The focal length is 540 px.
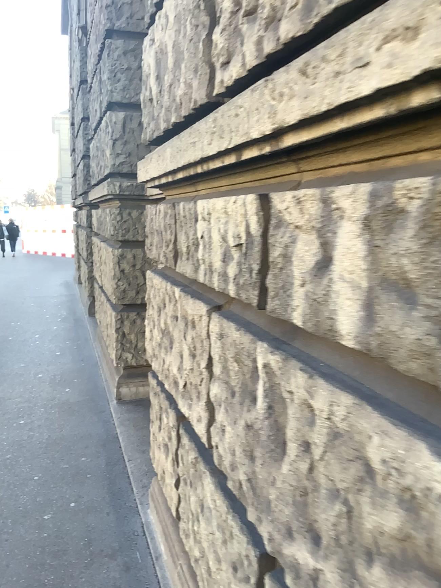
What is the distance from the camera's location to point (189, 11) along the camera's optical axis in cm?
160

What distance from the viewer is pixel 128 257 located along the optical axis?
14.0 ft

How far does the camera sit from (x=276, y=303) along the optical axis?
107 cm

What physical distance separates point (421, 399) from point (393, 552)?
0.67 ft

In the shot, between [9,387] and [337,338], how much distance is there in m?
4.51

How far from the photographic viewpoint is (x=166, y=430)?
7.22 ft

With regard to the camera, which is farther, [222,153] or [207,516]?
[207,516]

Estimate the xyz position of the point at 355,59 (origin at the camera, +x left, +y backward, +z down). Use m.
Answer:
(-0.17, -0.70, -0.30)

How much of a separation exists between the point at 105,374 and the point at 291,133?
14.1 ft

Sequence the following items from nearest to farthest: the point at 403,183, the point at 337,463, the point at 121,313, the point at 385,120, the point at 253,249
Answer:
the point at 403,183 < the point at 385,120 < the point at 337,463 < the point at 253,249 < the point at 121,313

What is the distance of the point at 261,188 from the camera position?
1205 millimetres

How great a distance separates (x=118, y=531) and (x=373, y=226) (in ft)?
7.76

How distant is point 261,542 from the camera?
46.1 inches

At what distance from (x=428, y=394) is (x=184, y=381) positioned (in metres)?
1.20

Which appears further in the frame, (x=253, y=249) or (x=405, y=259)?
(x=253, y=249)

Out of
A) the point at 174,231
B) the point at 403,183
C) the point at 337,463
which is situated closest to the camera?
the point at 403,183

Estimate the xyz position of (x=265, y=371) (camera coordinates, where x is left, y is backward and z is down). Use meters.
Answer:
(-0.09, -1.10, 0.16)

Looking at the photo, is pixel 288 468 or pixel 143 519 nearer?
pixel 288 468

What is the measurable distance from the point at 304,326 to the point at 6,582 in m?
2.06

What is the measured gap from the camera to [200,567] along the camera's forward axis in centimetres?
173

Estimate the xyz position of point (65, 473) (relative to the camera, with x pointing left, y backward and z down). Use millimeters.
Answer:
(920, -3214, 1064)

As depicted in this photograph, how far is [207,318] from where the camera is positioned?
5.09 ft

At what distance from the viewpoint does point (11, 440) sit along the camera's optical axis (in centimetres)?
371
